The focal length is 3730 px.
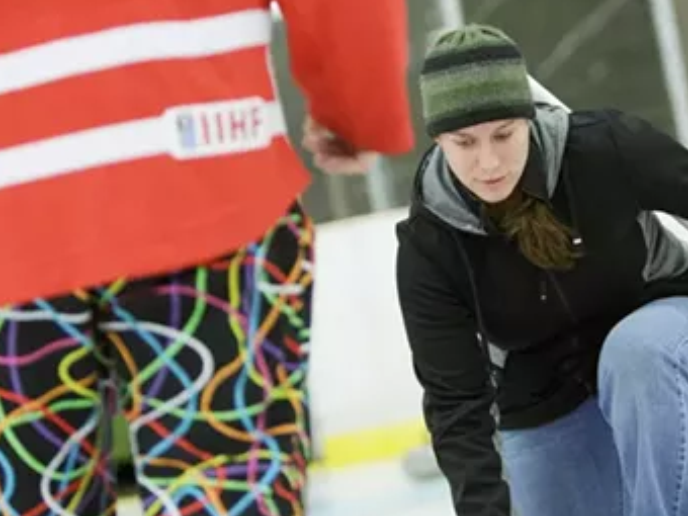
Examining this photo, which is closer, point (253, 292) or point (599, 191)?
point (253, 292)

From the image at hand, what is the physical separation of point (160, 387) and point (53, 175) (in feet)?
0.56

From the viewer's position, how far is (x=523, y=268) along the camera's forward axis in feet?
15.8

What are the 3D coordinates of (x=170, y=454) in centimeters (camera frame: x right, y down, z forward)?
(-12, 14, 268)

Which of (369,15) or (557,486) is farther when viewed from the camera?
(557,486)

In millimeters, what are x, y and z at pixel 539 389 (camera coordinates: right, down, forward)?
(272, 183, 5176)

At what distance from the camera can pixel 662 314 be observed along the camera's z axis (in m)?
4.84

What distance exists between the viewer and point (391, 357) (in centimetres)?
1523

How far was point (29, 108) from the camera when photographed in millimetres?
2662

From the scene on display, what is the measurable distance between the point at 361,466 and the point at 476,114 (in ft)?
33.6

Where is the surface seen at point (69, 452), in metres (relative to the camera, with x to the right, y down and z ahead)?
(-0.20, 0.14, 2.74)

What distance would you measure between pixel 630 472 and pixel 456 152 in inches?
22.0

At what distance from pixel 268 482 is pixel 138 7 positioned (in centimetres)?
35

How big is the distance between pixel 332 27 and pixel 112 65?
0.22m

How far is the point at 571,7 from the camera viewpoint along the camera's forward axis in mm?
22513

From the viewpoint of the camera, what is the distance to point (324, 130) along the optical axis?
9.83ft

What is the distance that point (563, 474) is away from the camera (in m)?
5.21

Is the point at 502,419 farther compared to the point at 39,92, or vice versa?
the point at 502,419

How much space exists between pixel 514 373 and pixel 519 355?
1.5 inches

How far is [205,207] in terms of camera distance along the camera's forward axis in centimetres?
267

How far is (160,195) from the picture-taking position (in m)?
2.66
